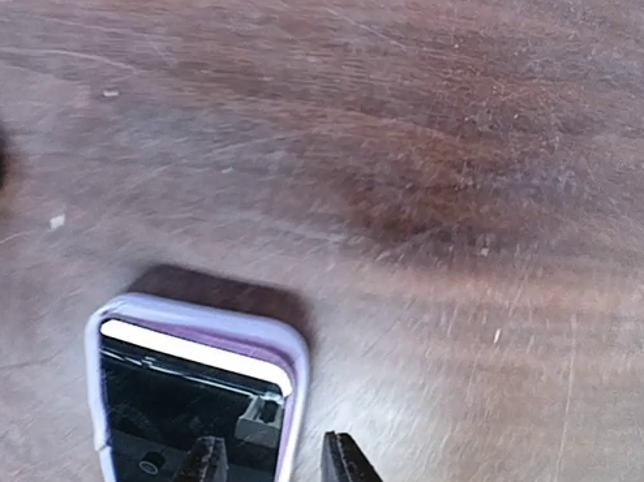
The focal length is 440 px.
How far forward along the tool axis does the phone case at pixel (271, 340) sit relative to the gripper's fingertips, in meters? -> 0.041 meters
